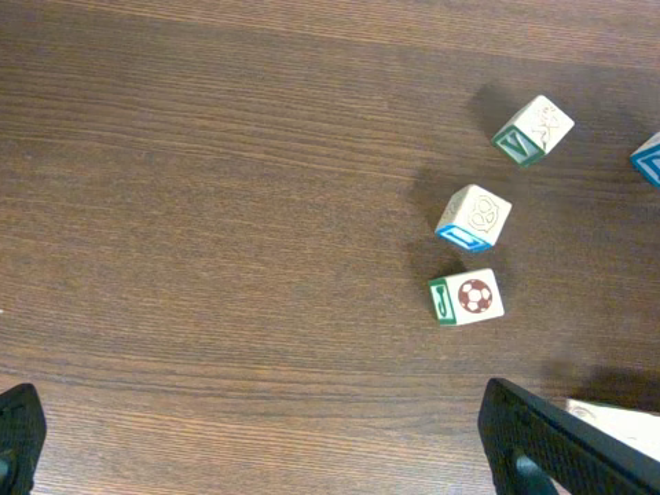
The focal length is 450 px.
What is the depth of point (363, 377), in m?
0.294
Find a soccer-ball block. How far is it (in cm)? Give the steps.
Location: (466, 300)
Opposite edges: (434, 304), (497, 291)
Size in pixels = sqrt((497 - 434)**2 + (304 - 291)**2) = 64 px
Real size ~ 3.8 cm
Depth = focal length * real size / size in pixels = 450 * 3.8 / 64 = 26.7 cm
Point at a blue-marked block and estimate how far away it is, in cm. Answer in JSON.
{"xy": [659, 164], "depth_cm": 30.5}
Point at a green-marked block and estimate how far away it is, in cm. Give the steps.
Location: (513, 142)
Opposite edges: (500, 132), (535, 161)
Size in pixels = sqrt((535 - 500)**2 + (161 - 132)**2) = 45 px
Real size ~ 3.0 cm
Depth = focal length * real size / size in pixels = 450 * 3.0 / 45 = 30.0 cm
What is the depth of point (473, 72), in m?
0.333
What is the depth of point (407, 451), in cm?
28.6
